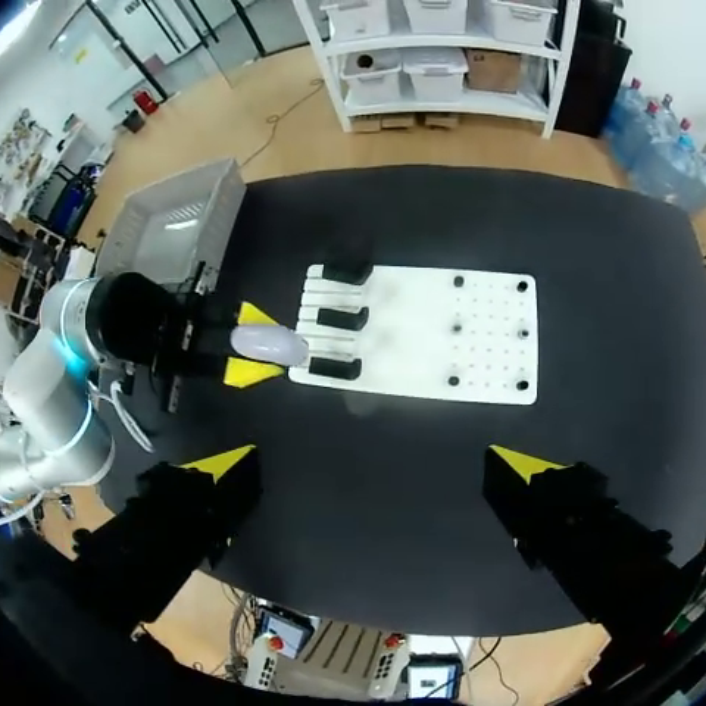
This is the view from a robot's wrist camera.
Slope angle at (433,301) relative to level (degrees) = 0
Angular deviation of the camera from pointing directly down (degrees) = 19
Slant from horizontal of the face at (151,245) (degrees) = 4
